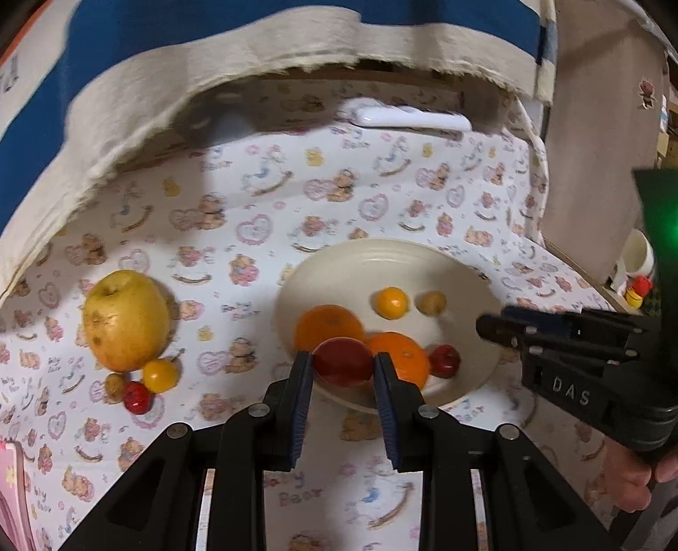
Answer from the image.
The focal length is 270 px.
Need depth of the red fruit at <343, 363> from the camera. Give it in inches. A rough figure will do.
5 inches.
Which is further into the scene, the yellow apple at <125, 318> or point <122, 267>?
Point <122, 267>.
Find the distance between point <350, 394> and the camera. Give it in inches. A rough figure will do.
6 inches.
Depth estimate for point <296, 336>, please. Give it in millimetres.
184 millimetres.
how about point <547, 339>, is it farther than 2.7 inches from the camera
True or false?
True.
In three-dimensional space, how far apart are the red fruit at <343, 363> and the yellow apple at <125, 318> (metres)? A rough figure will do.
0.17 metres.
